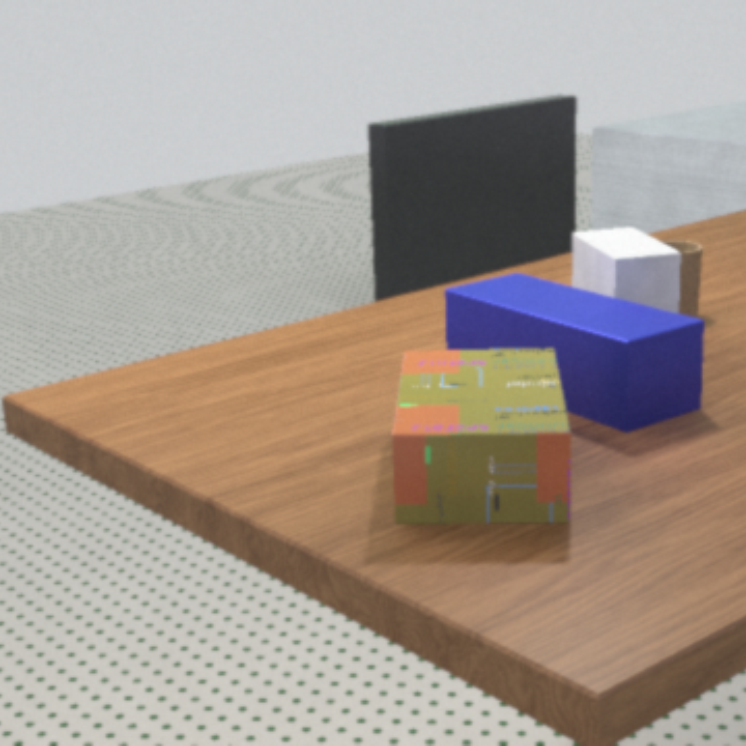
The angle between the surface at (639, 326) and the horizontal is 1°.
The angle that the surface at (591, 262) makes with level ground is 90°.
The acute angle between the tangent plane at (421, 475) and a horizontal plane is 90°.
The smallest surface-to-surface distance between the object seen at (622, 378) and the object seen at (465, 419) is 24 millimeters.
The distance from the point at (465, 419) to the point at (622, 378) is 156 millimeters.
